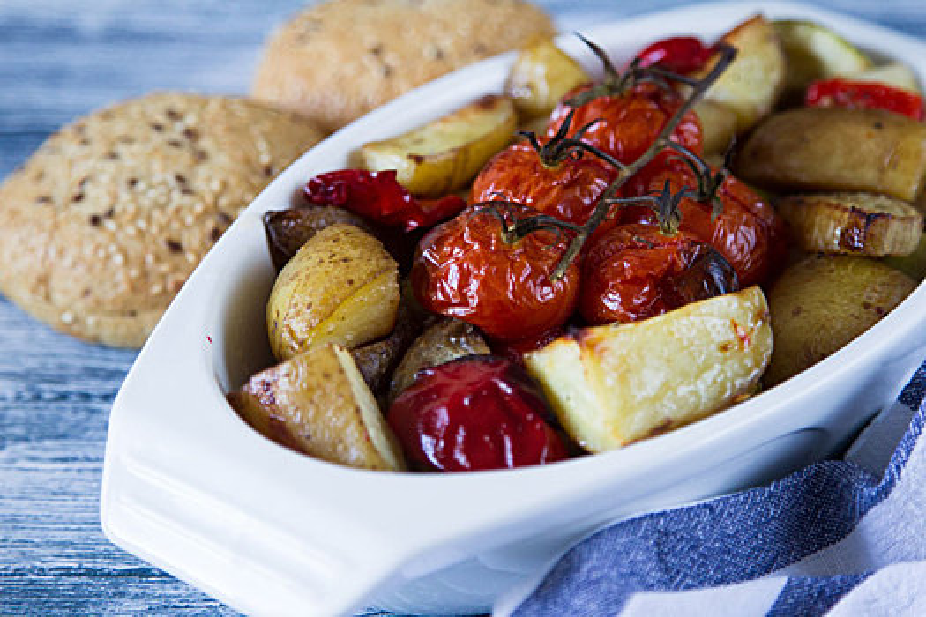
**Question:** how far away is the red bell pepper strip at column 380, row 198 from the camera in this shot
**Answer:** 42.0 centimetres

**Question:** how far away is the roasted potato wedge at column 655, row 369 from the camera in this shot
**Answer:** 35.2 centimetres

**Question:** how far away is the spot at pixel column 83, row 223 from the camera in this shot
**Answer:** 49.5 centimetres

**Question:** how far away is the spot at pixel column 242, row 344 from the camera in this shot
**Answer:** 39.5 centimetres

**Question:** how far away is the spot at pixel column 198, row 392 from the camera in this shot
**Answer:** 35.5 centimetres

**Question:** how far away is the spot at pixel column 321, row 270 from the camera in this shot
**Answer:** 38.2 centimetres

